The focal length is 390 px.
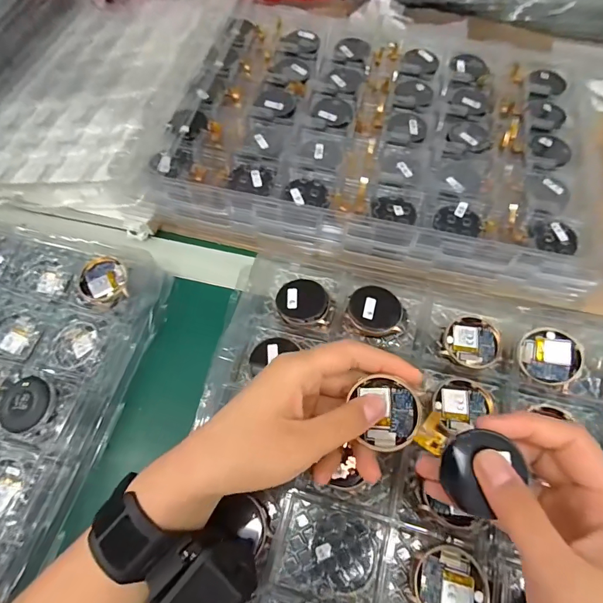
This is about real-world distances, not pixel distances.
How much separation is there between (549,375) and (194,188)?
0.334 m

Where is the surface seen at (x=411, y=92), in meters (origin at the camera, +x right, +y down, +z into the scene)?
(0.121, -0.230, 0.427)

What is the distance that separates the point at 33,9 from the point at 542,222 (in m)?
0.674

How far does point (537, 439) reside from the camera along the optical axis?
195 mm

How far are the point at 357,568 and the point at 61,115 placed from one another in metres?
0.512

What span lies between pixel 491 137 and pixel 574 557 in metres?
0.366

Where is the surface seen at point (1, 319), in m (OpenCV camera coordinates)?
(-0.271, 0.017, 0.349)

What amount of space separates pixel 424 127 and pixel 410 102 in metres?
0.039

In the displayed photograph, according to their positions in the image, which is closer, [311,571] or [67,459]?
[311,571]

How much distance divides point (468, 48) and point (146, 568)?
0.589 meters

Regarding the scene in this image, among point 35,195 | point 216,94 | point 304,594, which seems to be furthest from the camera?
point 216,94

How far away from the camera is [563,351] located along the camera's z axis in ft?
0.969

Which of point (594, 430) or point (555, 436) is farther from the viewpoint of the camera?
point (594, 430)

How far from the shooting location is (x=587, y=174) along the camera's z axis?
0.378m

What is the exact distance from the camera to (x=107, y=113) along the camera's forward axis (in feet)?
1.310

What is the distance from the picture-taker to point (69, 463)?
0.935ft

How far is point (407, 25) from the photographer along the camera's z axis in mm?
523

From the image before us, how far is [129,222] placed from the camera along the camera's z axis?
39.3 centimetres

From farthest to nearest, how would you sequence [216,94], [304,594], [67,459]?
[216,94] → [67,459] → [304,594]

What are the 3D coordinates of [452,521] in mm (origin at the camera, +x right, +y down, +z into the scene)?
(99, 145, 254)

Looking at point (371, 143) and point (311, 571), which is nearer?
point (311, 571)

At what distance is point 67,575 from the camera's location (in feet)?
0.715

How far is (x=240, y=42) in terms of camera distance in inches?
17.42
